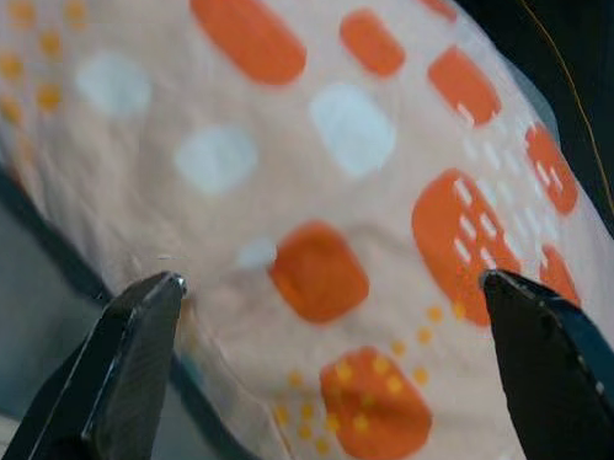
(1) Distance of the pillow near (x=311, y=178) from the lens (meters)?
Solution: Roughly 0.301 m from the viewpoint.
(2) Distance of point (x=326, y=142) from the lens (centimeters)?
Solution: I'd say 30.7 cm.
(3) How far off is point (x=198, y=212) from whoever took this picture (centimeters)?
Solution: 29.0 cm or so.
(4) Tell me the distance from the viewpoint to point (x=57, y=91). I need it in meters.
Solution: Looks like 0.287 m.
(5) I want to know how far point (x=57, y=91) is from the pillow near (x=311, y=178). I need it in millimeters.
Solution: That's roughly 155 mm.
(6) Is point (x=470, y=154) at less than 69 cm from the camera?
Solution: Yes
